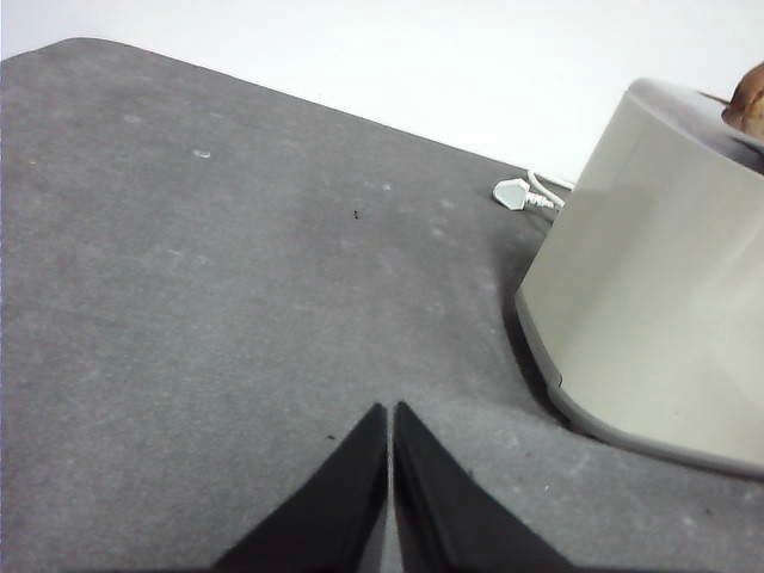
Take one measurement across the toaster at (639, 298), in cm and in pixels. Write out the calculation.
Physical size ≈ 21.6 cm
Opposite edges: (639, 80), (639, 451)
Size in pixels = 451 - 80 = 371 px
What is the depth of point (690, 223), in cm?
25.4
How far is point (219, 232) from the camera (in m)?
0.390
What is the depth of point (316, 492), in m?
0.084
